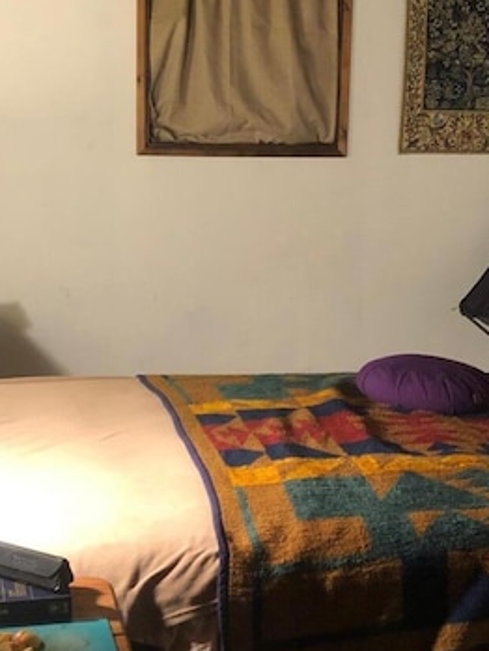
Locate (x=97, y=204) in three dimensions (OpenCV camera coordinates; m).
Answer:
(-0.66, -0.55, 5.51)

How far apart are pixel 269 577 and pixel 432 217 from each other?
3544 mm

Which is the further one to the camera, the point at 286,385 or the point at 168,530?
the point at 286,385

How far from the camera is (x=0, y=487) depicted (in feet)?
9.46

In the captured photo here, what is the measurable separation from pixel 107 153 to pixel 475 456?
2.85 meters

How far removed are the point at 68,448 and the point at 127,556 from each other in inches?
25.1

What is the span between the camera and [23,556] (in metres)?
2.38

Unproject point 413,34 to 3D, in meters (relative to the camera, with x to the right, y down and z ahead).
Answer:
(0.79, -1.37, 5.65)

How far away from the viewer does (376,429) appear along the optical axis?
3377 mm

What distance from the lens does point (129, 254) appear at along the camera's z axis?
5.58 metres

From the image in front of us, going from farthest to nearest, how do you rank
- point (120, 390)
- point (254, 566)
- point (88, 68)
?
point (88, 68), point (120, 390), point (254, 566)

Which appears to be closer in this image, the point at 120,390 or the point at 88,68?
the point at 120,390

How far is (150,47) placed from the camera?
540 cm

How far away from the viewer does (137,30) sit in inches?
212

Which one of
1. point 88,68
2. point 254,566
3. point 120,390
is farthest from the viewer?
point 88,68

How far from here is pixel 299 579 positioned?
2.60m

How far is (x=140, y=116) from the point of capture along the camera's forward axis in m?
5.45

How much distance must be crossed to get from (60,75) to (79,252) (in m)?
0.80

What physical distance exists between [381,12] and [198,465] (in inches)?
129

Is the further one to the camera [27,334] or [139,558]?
[27,334]

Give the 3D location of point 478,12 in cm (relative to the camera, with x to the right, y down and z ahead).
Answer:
(111, -149, 572)

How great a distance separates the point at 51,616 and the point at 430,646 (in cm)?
87

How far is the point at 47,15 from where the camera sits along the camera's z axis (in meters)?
5.30
